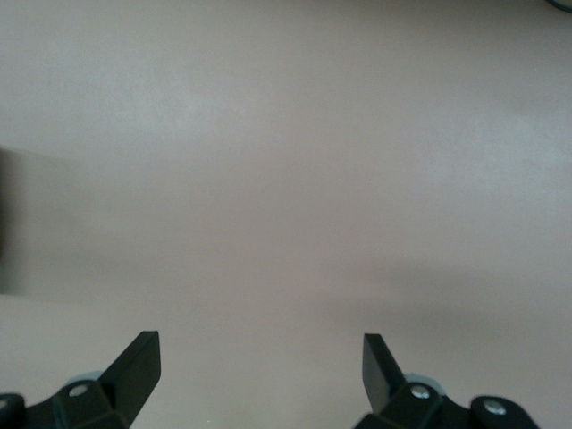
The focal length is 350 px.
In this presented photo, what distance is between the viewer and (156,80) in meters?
0.559

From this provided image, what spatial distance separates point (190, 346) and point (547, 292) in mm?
627

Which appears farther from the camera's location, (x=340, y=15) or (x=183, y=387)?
(x=183, y=387)

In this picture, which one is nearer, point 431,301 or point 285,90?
point 285,90

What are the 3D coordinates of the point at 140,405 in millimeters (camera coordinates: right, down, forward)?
(-55, 71, 128)

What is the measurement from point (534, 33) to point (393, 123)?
0.252 meters

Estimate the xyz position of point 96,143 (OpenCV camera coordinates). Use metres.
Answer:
(-0.322, -0.121, 0.575)

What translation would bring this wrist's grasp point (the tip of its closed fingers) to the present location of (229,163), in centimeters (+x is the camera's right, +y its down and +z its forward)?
(-8.7, -14.7, 40.9)

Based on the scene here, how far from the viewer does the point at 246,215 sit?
0.583 meters

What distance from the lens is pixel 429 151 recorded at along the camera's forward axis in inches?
22.05

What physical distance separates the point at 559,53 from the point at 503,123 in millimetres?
130

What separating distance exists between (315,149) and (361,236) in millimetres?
164

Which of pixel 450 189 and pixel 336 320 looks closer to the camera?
pixel 450 189

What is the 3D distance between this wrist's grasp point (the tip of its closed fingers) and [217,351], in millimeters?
504

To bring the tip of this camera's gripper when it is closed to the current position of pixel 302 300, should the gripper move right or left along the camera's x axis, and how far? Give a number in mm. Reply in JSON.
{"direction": "right", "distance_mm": 36}

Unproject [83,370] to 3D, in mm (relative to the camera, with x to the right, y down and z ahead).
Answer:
(-378, 285, 631)

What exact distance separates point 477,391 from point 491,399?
0.643m

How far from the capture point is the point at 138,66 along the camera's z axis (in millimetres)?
556

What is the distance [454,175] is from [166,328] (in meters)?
0.560

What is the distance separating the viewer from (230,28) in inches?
21.42

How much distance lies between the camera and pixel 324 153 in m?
0.566

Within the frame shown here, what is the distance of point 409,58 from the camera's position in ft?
1.777

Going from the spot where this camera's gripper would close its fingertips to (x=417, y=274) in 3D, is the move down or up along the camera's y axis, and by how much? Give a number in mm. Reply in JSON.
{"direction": "down", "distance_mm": 41}

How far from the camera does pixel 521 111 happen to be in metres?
0.547

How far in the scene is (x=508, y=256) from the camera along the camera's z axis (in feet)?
1.899
